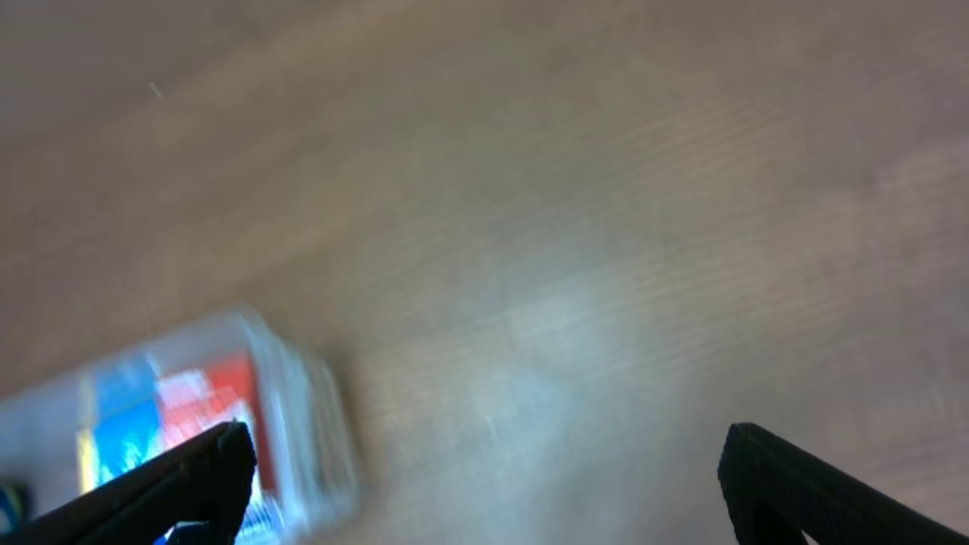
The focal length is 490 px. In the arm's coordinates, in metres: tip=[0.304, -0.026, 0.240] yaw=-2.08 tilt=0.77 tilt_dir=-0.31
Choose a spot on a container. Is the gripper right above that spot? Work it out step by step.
Container: at (106, 438)
Spot straight below the gripper: (552, 440)
Error right in the image ≈ -0.321 m
Error up in the image ≈ -0.003 m
Image right, in the arm's axes = (cos(yaw), sin(yaw)) = (cos(-2.08), sin(-2.08)) = (-0.487, -0.873)
Image up, in the arm's axes = (-sin(yaw), cos(yaw)) = (0.873, -0.487)
Move = error right × image right + error up × image up = -0.321 × (-0.487, -0.873) + (-0.003) × (0.873, -0.487) = (0.154, 0.282) m
New position = tip + move = (0.304, -0.026) + (0.154, 0.282) = (0.458, 0.256) m
Length of the move = √(0.154² + 0.282²) = 0.321 m
Lined up (within 0.02 m)? 0.321 ≥ 0.02, so no
